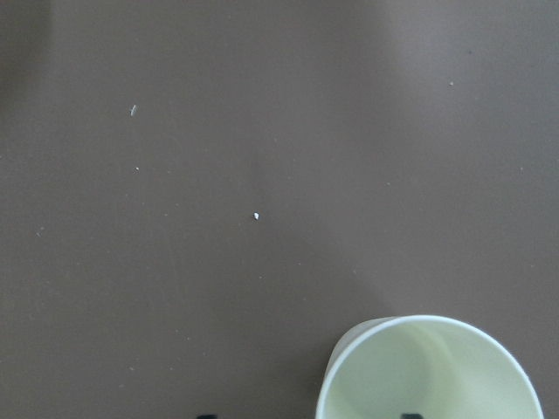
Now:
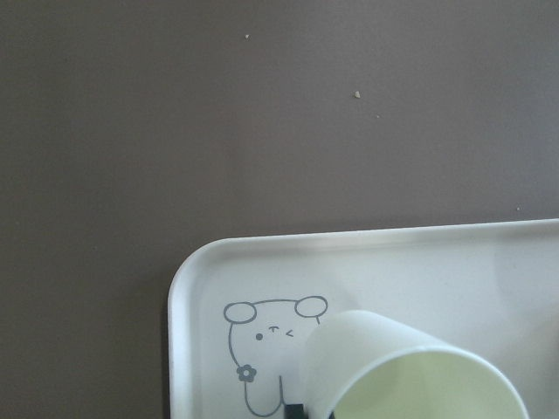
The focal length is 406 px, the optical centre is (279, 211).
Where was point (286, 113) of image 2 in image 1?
out of view
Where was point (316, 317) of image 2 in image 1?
out of view
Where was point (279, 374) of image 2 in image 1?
out of view
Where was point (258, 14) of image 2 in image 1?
out of view
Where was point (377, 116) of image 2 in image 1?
out of view
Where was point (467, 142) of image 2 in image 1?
out of view
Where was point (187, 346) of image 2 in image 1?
out of view
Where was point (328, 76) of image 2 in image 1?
out of view
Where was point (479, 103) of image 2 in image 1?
out of view
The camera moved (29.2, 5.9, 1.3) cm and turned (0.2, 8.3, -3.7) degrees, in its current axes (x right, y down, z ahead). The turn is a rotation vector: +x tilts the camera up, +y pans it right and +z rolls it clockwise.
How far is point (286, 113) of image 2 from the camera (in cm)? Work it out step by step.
In image 1: out of view, so can't triangulate
Depth: about 25.5 cm
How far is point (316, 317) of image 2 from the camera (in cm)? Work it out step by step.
In image 1: out of view, so can't triangulate
Depth: about 23.7 cm
